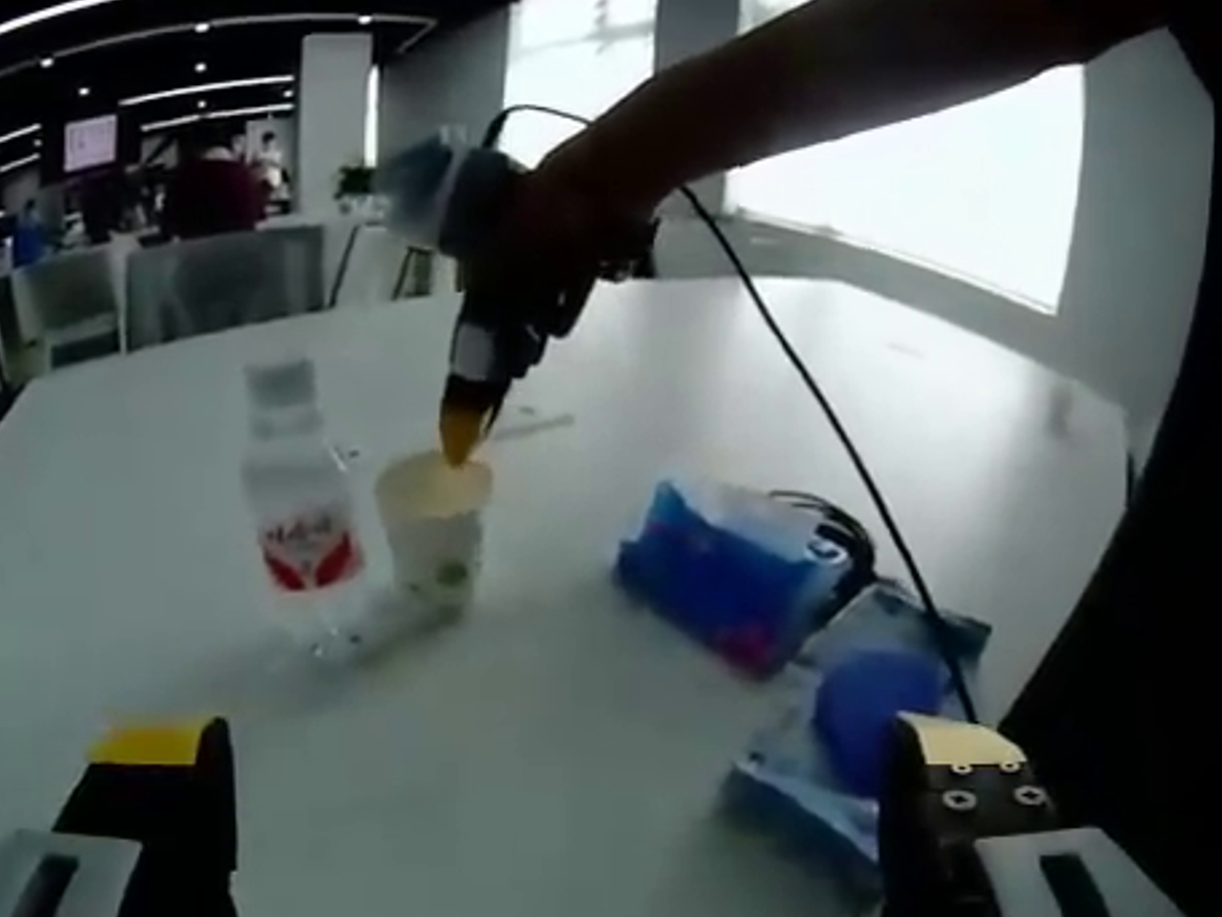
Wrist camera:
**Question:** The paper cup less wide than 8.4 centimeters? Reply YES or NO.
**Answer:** YES

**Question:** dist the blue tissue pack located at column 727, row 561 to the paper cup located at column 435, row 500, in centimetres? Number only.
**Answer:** 18.3

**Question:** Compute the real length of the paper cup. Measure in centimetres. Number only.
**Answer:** 8.9

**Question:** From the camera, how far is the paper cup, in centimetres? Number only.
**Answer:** 32.0

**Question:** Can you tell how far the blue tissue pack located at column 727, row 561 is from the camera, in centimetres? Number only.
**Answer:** 34.8

